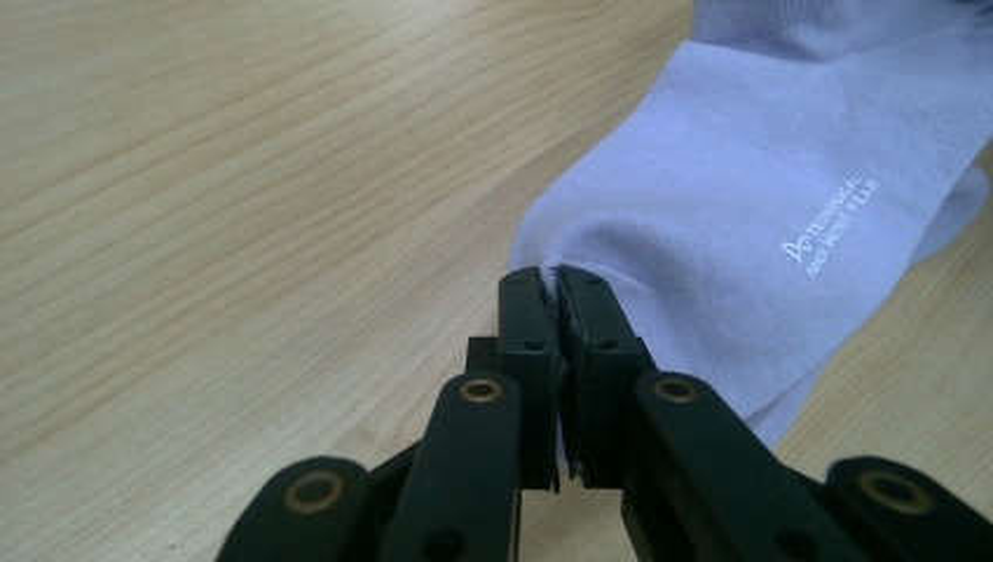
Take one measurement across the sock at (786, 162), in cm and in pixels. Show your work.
Actual span ≈ 8.1 cm
Edges: (668, 66), (909, 263)
Span in the image = √((909 - 668)² + (263 - 66)²) = 311 px
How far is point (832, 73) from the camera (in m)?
0.14
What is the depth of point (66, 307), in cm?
14.6
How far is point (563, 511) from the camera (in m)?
0.14
